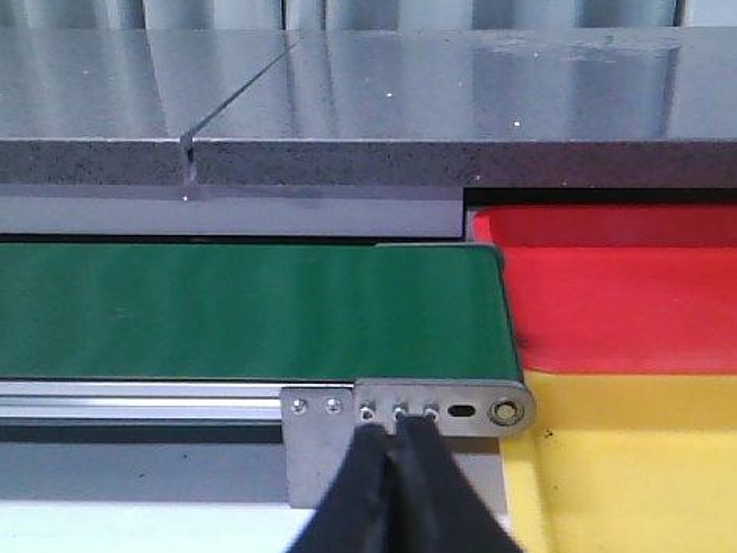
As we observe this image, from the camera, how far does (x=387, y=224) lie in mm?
650

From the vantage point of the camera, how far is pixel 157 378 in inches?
13.90

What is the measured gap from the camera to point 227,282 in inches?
17.35

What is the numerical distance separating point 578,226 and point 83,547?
0.43 metres

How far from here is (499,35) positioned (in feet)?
3.57

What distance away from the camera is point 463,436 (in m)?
0.35

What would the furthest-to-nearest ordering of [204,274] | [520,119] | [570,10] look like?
[570,10] → [520,119] → [204,274]

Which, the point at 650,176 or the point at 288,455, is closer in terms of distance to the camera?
the point at 288,455

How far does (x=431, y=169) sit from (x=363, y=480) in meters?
0.53

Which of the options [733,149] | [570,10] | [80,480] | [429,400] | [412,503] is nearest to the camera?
[412,503]

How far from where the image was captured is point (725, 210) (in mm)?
607

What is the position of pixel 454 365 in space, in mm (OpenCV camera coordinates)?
(40, 41, 355)

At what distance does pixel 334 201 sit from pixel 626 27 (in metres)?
0.81

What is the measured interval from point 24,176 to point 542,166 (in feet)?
1.38

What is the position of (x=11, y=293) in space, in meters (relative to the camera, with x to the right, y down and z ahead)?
(-0.197, 0.009, 0.435)

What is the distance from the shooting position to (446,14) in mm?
1228

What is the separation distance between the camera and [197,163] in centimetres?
62.4

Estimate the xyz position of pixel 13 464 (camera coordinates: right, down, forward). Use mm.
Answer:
(-185, 98, 411)

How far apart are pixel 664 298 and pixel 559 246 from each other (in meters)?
0.11

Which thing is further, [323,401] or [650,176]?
[650,176]

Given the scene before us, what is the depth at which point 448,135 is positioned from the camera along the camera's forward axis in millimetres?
613

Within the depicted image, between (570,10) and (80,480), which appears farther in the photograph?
(570,10)

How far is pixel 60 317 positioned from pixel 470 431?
0.725 feet
